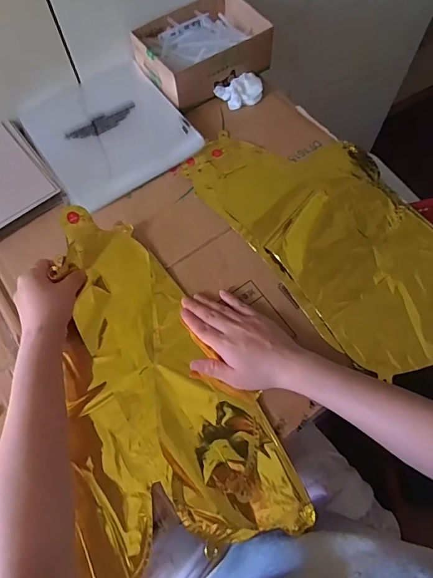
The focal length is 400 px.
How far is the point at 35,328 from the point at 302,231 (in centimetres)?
33.6

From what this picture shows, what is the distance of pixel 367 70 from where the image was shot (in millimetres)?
1260

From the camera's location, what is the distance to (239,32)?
2.096 feet

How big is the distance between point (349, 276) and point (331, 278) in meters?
0.02

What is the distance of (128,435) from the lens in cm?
43.9

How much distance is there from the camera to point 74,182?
568mm

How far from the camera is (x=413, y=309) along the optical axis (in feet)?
1.62

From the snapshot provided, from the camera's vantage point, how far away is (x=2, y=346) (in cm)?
48.1

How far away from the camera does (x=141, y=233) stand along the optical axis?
0.54m

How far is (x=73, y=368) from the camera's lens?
1.533 feet

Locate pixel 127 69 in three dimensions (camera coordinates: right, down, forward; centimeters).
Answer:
(-15.2, -37.5, 69.0)

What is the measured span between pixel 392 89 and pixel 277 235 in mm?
1025

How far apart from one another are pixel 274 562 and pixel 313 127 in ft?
1.85

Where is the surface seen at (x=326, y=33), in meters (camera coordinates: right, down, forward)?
(0.347, -0.801, 1.269)

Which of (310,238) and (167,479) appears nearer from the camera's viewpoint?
(167,479)

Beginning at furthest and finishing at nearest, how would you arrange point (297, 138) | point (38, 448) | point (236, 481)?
point (297, 138) > point (236, 481) > point (38, 448)

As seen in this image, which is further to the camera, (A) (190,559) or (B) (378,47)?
(B) (378,47)

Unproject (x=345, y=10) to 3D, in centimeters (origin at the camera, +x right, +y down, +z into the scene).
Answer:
(38.6, -83.2, 120.5)

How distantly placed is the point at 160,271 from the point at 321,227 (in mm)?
217

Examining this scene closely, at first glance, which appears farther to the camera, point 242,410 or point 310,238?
point 310,238

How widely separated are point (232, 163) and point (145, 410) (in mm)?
356

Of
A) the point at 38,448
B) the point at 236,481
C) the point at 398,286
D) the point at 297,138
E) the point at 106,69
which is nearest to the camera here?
the point at 38,448

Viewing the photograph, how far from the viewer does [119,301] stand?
493mm
